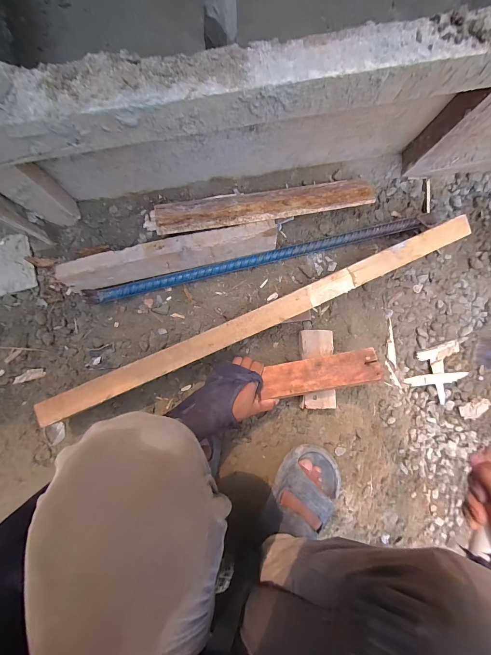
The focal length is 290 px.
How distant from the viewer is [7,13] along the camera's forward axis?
49.4 cm

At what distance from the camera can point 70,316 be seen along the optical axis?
0.619 m

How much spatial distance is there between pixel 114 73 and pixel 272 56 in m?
0.171

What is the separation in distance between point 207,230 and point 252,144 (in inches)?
6.25

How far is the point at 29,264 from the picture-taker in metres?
0.639

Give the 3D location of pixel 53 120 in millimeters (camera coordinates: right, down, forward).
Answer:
(-203, -219, 301)

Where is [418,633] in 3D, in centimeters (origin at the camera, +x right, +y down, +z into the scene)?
(10.6, 18.7, 17.5)

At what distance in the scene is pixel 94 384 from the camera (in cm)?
49.4

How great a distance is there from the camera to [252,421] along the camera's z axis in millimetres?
559

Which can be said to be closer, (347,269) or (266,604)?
(266,604)

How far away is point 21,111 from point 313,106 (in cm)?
32.6

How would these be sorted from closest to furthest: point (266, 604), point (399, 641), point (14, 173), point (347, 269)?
1. point (399, 641)
2. point (266, 604)
3. point (14, 173)
4. point (347, 269)

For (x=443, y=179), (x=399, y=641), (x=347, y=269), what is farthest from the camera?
(x=443, y=179)

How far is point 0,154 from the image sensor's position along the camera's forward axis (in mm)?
334

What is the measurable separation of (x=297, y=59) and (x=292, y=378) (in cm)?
43.5

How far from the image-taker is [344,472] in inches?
22.78

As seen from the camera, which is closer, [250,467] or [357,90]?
[357,90]

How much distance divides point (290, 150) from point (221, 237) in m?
0.194

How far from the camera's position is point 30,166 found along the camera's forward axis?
0.402 meters

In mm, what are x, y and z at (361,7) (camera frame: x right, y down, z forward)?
(274, -756, 674)

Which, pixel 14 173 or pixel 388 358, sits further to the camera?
pixel 388 358

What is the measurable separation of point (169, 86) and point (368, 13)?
72.7cm

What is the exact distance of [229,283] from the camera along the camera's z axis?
584 mm
